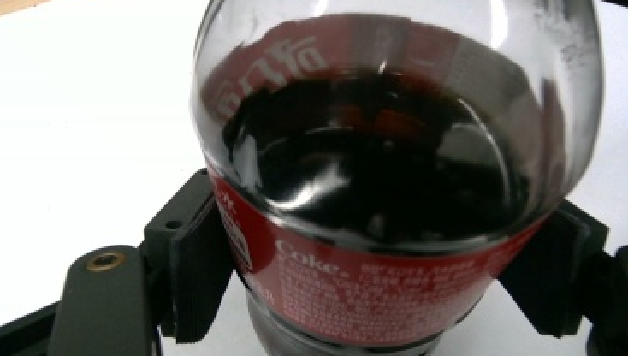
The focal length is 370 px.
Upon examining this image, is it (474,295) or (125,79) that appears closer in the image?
(474,295)

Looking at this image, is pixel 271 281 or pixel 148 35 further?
pixel 148 35

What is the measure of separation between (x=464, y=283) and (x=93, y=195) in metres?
0.214

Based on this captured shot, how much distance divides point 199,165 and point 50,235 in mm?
84

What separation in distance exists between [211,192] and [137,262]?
0.025 metres

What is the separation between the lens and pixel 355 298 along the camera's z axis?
0.206 feet

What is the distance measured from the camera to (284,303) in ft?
0.240

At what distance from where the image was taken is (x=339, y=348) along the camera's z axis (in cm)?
7.7

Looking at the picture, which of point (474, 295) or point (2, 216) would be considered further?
point (2, 216)

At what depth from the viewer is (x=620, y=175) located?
22.3cm

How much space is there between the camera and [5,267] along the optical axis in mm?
186

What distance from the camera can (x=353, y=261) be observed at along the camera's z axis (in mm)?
56

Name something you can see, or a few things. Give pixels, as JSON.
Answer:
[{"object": "Coke bottle", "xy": [370, 235]}]

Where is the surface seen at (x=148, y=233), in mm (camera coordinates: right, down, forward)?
(-33, 11, 75)

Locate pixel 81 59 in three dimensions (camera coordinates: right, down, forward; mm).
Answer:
(-187, -96, 307)

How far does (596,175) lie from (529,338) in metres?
0.126

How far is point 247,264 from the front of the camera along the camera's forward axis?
0.075m

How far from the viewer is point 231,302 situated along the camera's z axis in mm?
173
